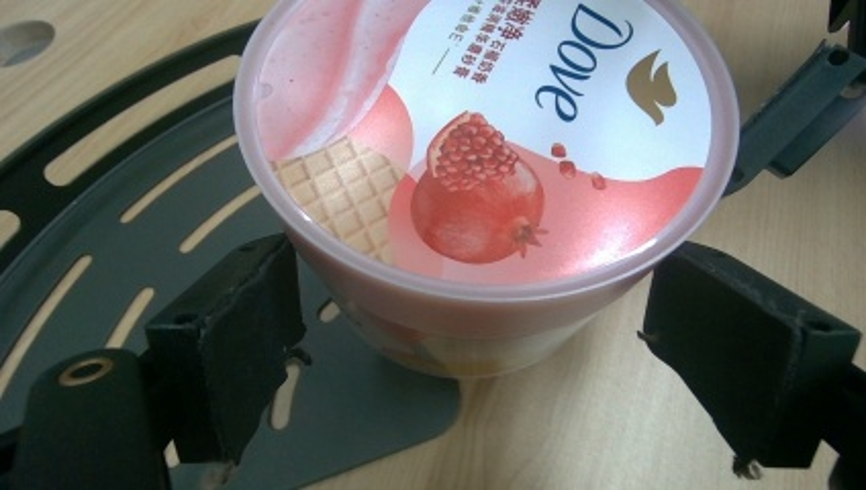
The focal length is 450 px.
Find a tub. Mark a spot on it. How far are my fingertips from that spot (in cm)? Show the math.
Where the fingertips would meet: pixel (471, 274), depth ≈ 11.4 cm
Tub: pixel (480, 184), depth ≈ 6.8 cm
Ahead = object depth - fingertip depth = 6.8 - 11.4 = -4.6 cm
Right of the fingertips ≈ -0.2 cm
Down from the fingertips ≈ -1.7 cm
Total distance = √(ahead² + right² + down²) = √((-4.6)² + (-0.2)² + (-1.7)²) = 4.9 cm
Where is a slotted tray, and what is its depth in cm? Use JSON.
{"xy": [113, 223], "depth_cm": 22.2}
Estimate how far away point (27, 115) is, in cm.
26.6
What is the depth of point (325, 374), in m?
0.181
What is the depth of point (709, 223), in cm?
21.1
